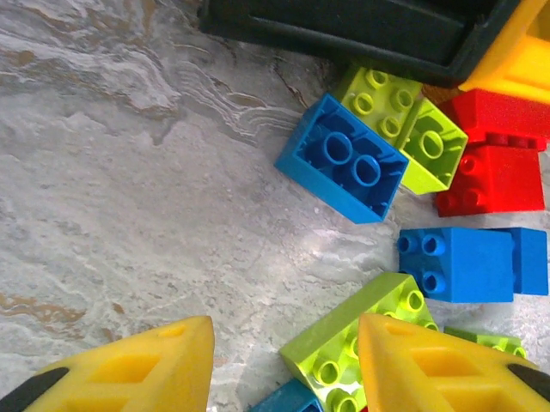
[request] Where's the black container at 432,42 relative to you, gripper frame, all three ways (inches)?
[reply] right 2.4, up 2.9 and forward 3.4
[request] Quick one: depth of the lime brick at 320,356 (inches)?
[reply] 5.0
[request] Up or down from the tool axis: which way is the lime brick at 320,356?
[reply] down
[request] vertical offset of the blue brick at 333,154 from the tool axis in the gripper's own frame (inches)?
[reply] up 1.2
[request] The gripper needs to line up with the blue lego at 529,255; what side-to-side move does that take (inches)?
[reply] right 4.6
